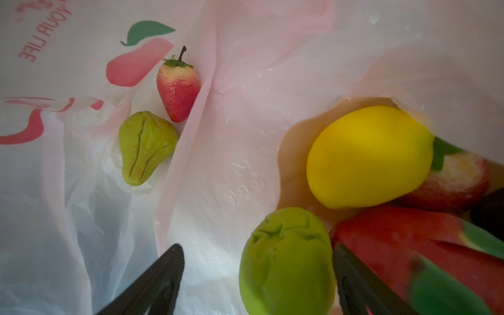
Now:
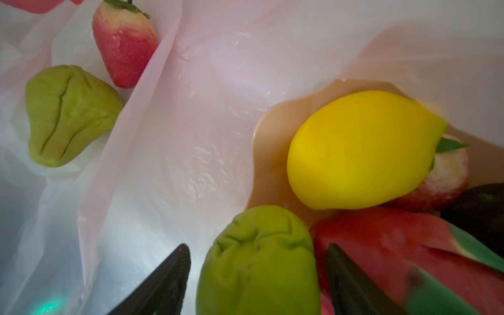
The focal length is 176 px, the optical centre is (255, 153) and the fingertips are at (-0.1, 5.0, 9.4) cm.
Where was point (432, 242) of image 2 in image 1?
[440, 236]
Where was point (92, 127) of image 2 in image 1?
[158, 154]
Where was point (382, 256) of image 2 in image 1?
[392, 248]
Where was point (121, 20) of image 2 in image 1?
[175, 75]
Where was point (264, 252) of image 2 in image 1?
[286, 240]
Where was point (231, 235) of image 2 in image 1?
[263, 229]
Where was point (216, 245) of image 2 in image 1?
[252, 236]
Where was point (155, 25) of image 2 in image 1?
[197, 72]
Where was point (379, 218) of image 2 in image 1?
[392, 216]
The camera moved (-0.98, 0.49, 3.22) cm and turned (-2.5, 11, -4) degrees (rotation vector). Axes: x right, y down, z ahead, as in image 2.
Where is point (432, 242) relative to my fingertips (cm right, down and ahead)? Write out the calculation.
In image 1: (440, 236)
Lens distortion: small
Corrected for the turn = (440, 236) rotated by (2.5, -11, 4) degrees = (373, 225)
Parallax in x = 373 - 432 = -59 px
Pixels from centre = 373 - 255 = 118 px
Depth = (focal length * move right - pixels from centre * move ahead) / parallax = (176 * (-0.98) - 118 * 3.22) / (-59) = (-172.48 - 379.96) / (-59) = -552.44 / (-59) = 9.4 cm
Right of the camera: about 9.4 cm
Down from the camera: about 4.4 cm
From the fingertips = (right, down, depth) - fingertips = (9.4, 4.4, 9.4) - (-0.1, 5.0, 9.4) = (9.5, -0.6, 0.0) cm
Between the fingers? no
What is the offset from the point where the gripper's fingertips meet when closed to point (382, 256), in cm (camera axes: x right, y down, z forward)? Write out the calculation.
In image 1: (392, 248)
Lens distortion: small
Corrected for the turn = (392, 248) rotated by (2.5, -11, 4) degrees = (337, 235)
Parallax in x = 337 - 382 = -45 px
Pixels from centre = 337 - 255 = 82 px
Depth = (focal length * move right - pixels from centre * move ahead) / parallax = (176 * (-0.98) - 82 * 3.22) / (-45) = (-172.48 - 264.04) / (-45) = -436.52 / (-45) = 9.7 cm
Right of the camera: about 7.0 cm
Down from the camera: about 5.3 cm
From the fingertips = (right, down, depth) - fingertips = (7.0, 5.3, 9.7) - (-0.1, 5.0, 9.4) = (7.1, 0.3, 0.3) cm
Between the fingers? no
